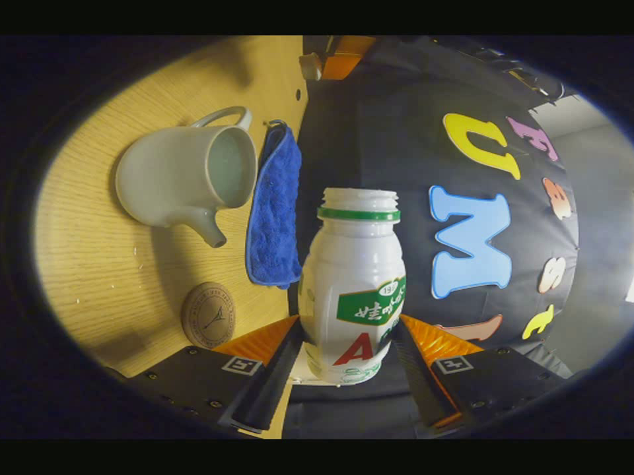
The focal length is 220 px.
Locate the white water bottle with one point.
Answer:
(353, 290)

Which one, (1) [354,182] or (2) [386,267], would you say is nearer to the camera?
(2) [386,267]

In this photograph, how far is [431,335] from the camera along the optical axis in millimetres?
98

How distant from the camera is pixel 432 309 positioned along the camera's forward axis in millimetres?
500

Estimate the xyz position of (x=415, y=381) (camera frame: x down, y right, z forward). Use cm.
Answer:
(7.9, 4.8, 7.5)

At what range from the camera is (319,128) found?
0.641m

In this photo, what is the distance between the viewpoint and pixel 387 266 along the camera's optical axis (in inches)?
3.91

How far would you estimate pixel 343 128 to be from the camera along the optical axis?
2.072 ft

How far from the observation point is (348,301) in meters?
0.098

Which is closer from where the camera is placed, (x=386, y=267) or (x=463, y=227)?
(x=386, y=267)

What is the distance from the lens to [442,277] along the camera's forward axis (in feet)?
1.676

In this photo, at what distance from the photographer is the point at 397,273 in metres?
0.102

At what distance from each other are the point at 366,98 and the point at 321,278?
2.479ft

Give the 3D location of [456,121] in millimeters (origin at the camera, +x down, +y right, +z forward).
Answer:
(-476, 466, 534)

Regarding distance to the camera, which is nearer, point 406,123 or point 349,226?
point 349,226

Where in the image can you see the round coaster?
(208, 315)

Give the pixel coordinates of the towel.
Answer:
(273, 211)

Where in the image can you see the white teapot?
[188, 171]

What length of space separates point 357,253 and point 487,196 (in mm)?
719

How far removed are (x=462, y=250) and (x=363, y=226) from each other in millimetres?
574

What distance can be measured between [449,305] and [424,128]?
0.636 metres
